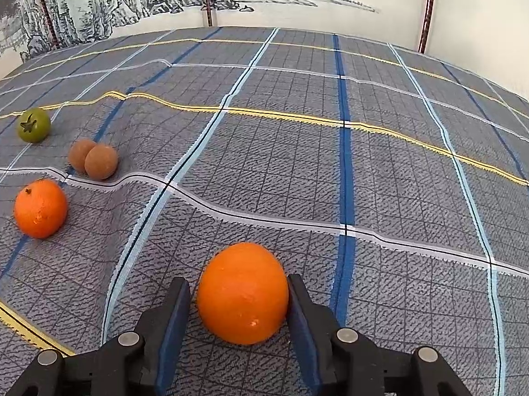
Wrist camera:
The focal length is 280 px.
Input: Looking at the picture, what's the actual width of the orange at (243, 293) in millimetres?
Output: 35 mm.
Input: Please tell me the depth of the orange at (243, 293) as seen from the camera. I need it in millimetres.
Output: 97 mm.
